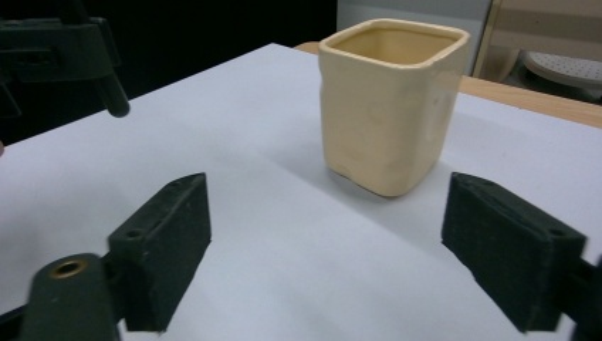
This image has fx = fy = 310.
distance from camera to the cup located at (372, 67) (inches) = 7.1
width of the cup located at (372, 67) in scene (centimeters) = 9.6
